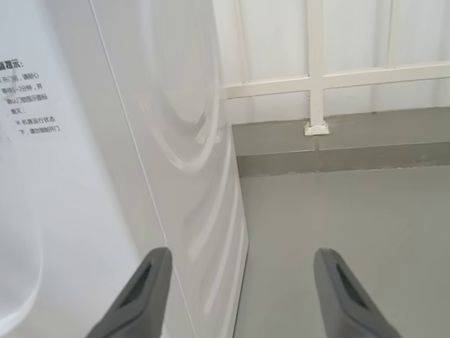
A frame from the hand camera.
1. From the camera, how far is the white railing seen at (422, 68)?
97.4 cm
2. From this vantage point, how far off is pixel (113, 65)?
26.3 cm
3. Would pixel (38, 69) be farther from the viewpoint than pixel (290, 186)? (yes/no)
No
4. How far is it from the white railing seen at (422, 68) over to pixel (113, 65)?
95.6 cm
5. Pixel (406, 259) nearer to the lens than pixel (189, 74)? (yes/no)
No
6. Report the point-to-point distance between pixel (86, 65) and pixel (189, 74).
21.1 cm
7. Pixel (200, 19) — depth?
50.8 cm
